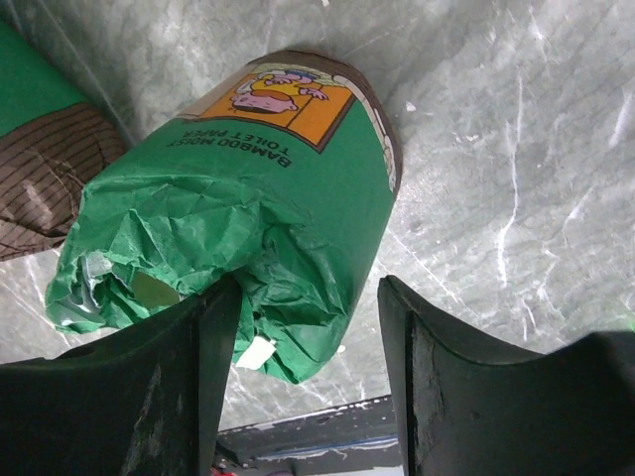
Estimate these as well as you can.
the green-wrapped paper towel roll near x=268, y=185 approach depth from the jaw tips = 0.007 m.
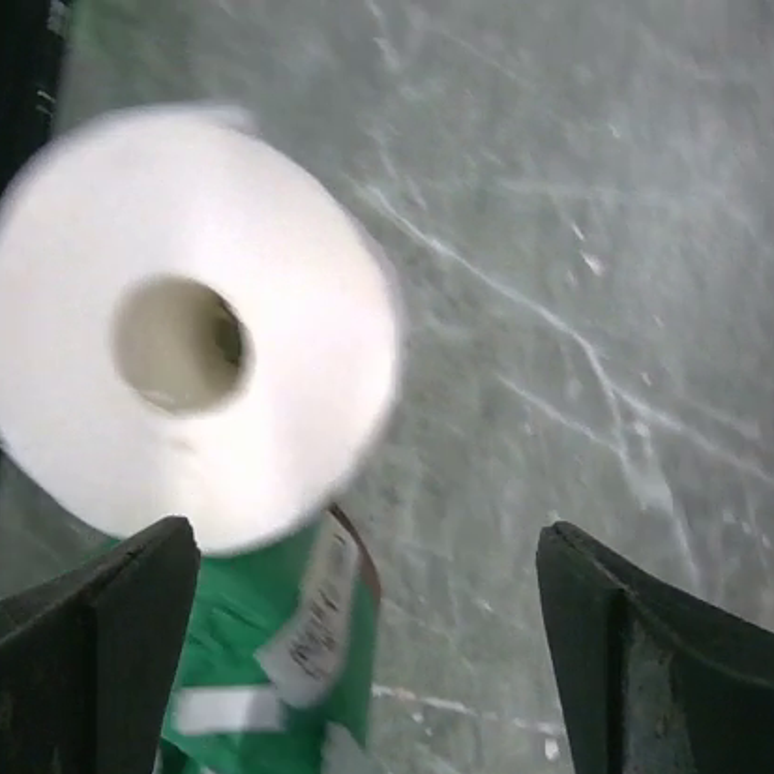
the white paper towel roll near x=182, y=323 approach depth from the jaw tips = 0.076 m.
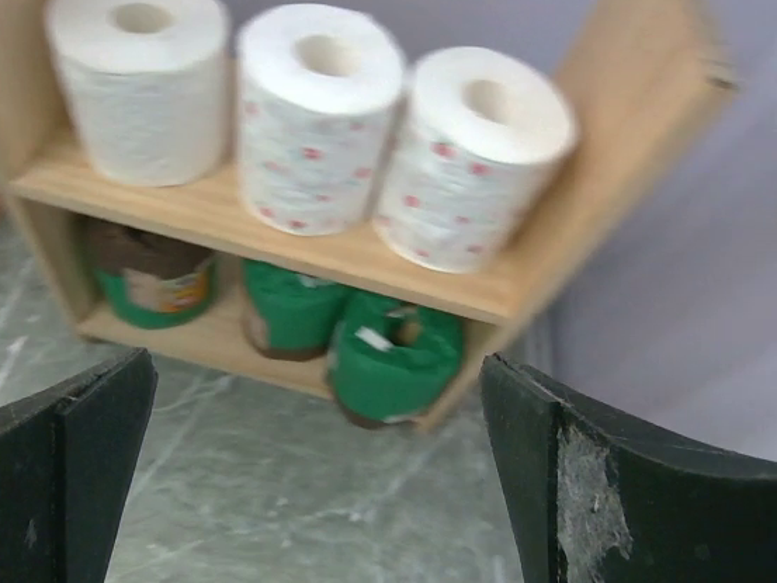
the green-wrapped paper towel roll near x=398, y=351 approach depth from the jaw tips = 0.182 m.
